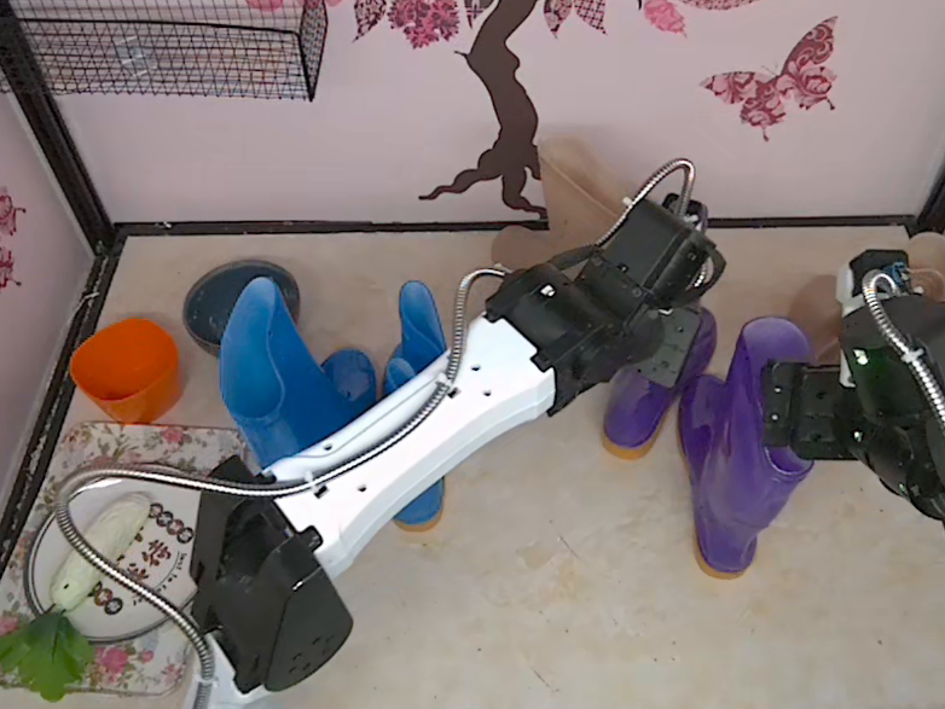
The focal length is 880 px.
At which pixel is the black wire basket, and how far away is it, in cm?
(198, 28), 81.5 cm
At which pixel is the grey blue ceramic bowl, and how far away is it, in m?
(204, 300), 1.077 m
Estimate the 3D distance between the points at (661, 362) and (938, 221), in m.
0.75
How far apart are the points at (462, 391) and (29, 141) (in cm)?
83.9
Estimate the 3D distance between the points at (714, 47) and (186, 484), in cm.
86.3
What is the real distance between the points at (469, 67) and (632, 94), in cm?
21.4
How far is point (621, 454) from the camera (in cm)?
97.8
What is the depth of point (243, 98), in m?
0.90
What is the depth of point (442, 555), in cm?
92.8
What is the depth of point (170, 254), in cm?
120.9
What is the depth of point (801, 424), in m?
0.61
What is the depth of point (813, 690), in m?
0.84
